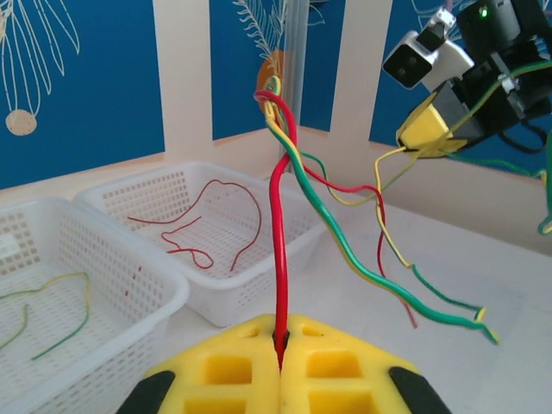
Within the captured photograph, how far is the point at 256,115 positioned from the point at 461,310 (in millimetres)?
614

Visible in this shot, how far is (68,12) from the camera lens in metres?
0.47

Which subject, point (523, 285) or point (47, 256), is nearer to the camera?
point (47, 256)

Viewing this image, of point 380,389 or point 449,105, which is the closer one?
point 380,389

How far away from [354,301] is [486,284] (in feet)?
0.76

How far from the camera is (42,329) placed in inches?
15.78

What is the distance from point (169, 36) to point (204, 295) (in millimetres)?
468

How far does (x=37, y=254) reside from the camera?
1.646ft

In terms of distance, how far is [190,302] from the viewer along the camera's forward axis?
0.44 meters

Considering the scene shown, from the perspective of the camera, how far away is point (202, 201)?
69.0 centimetres

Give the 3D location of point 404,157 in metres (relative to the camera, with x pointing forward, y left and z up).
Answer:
(0.790, -0.300, 0.115)

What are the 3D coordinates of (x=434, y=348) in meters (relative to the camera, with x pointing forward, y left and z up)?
(0.416, -0.195, -0.176)

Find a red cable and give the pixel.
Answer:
[278,224]

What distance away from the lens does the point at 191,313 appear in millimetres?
447

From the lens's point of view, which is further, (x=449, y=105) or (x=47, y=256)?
(x=47, y=256)

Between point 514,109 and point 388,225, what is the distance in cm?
43.2

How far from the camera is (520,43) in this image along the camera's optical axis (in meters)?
0.33

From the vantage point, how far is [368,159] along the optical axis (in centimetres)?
85.0
